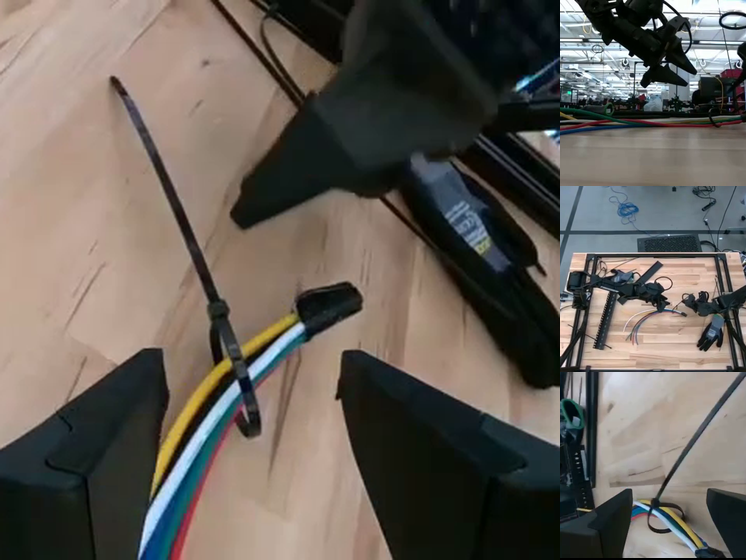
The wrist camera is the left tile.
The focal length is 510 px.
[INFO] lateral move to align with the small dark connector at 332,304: Right 1.9 in.
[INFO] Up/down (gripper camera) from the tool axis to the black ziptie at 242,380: Down.
